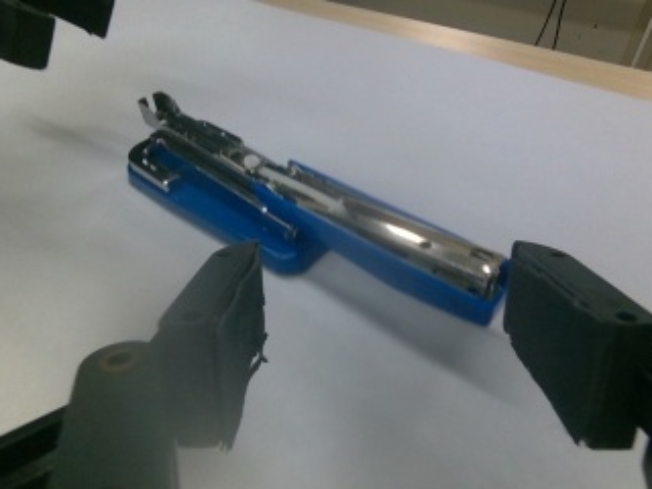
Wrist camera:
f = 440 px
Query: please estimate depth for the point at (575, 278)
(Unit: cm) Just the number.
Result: 8.0
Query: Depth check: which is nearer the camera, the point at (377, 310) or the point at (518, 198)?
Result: point at (377, 310)
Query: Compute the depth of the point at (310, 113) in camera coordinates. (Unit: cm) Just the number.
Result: 30.0
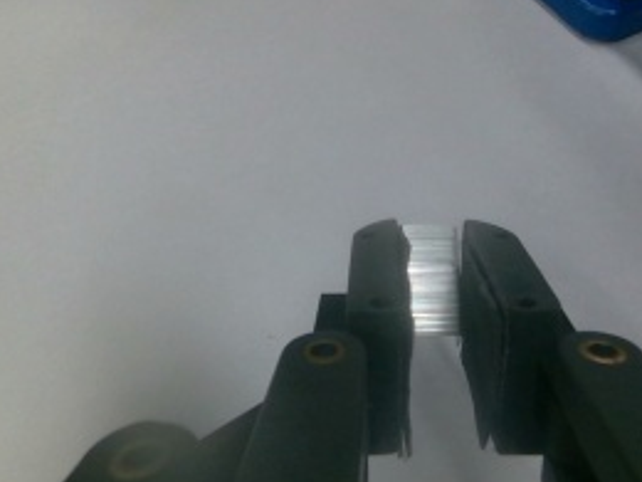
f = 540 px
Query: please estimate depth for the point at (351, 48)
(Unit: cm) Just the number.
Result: 18.7
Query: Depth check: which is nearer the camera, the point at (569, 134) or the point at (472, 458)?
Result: point at (472, 458)
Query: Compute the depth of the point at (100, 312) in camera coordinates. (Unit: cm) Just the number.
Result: 15.2
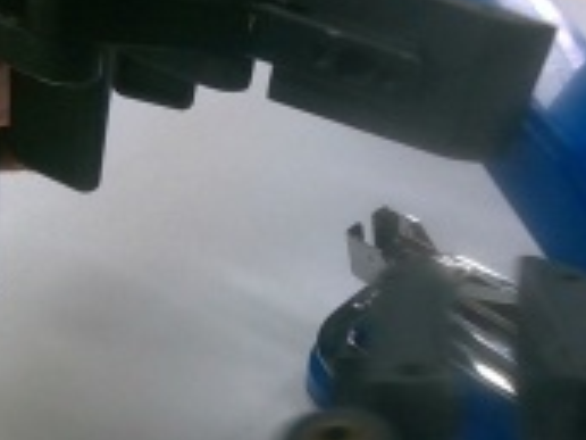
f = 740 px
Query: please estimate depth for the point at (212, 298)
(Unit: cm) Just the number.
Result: 24.0
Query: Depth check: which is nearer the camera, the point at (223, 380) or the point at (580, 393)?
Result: point at (580, 393)
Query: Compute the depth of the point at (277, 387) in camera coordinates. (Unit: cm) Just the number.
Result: 20.4
